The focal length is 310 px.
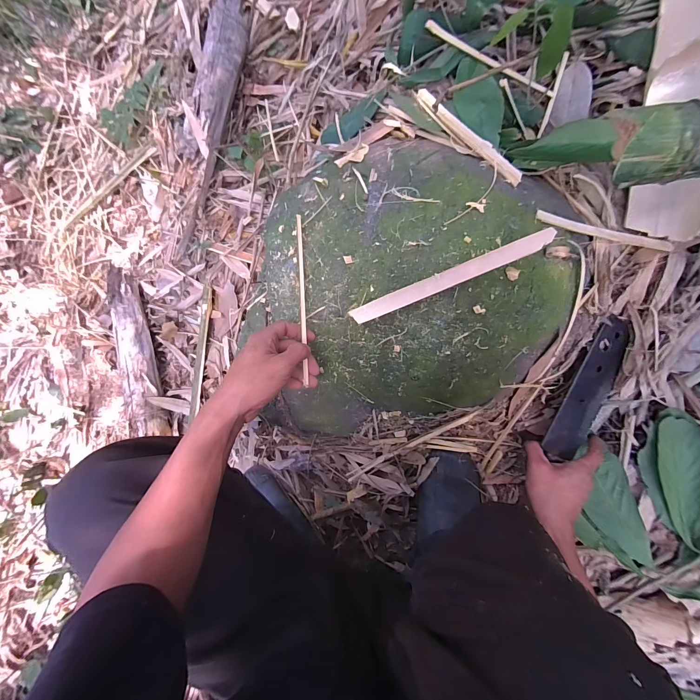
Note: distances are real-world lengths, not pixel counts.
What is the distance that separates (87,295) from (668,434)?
55.56 inches

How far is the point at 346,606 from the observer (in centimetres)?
40.3

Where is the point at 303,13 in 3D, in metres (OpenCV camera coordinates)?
(-0.128, -0.924, 0.859)

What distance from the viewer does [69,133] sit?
1005mm

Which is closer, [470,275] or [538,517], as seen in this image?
[470,275]

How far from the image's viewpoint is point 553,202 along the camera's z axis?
407mm

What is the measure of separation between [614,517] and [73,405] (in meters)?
1.38

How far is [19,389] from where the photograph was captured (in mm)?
1073

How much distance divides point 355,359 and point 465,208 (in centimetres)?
23.0

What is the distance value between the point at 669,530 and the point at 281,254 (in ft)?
2.17

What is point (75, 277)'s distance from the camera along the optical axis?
3.327ft

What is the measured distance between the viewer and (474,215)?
371 mm

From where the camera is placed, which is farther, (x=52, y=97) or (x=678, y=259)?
(x=52, y=97)

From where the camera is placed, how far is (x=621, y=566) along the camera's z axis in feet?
1.49

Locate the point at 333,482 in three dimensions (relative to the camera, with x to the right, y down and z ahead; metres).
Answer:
(-0.033, 0.260, 0.616)

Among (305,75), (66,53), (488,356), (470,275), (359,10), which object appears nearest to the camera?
(470,275)

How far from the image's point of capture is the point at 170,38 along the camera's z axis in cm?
87.3

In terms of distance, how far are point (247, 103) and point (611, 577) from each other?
4.252ft

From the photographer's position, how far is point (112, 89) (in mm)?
953

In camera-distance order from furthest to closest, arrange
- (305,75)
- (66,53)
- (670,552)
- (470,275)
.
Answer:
(66,53) → (305,75) → (670,552) → (470,275)

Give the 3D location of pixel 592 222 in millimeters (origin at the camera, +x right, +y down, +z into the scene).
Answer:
(331, -174, 427)

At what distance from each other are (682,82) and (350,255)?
498 mm

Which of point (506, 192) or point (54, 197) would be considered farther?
point (54, 197)
